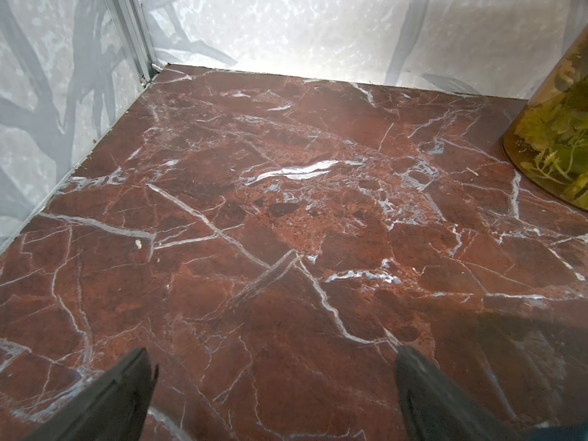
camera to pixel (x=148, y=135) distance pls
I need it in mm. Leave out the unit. 261
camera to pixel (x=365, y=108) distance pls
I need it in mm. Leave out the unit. 326
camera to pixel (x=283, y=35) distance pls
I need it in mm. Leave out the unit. 359
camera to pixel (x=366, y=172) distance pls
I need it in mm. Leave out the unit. 256
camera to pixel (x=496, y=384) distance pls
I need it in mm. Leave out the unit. 159
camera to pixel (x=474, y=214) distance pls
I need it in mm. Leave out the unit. 237
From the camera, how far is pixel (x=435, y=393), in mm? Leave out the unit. 75
